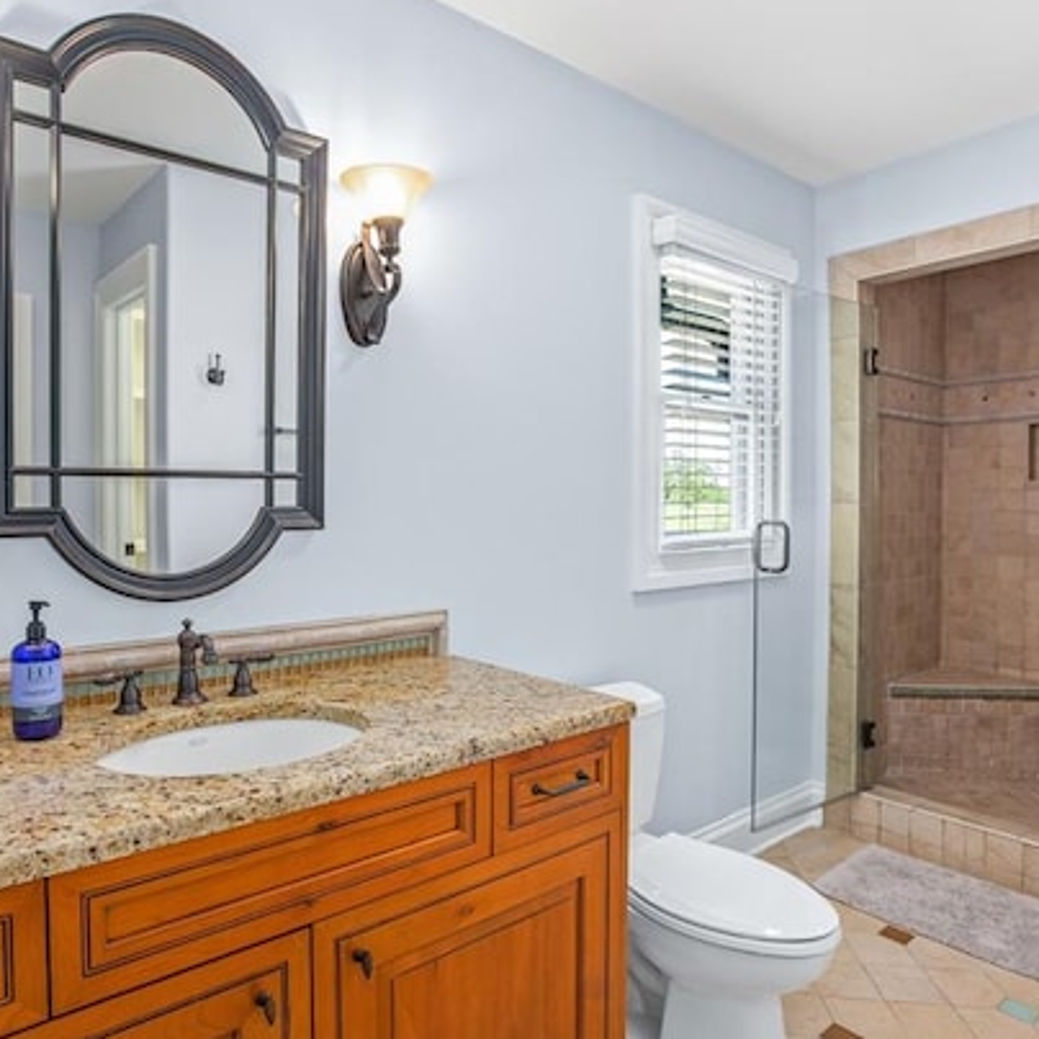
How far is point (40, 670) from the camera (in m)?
1.298
